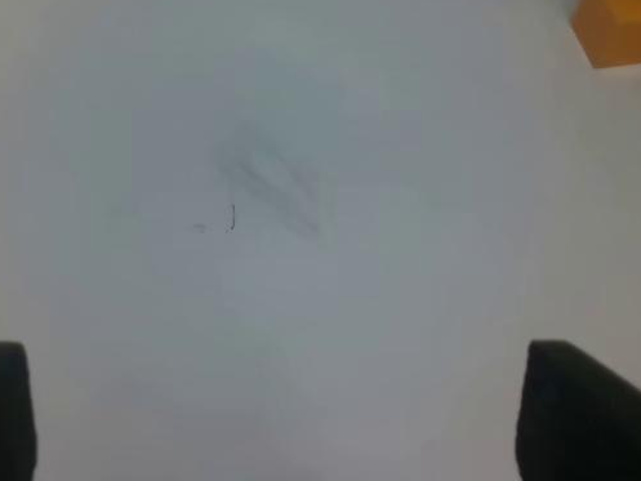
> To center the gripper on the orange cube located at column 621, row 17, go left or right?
The answer is right.
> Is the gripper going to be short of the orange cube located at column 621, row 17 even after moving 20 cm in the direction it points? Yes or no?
Yes
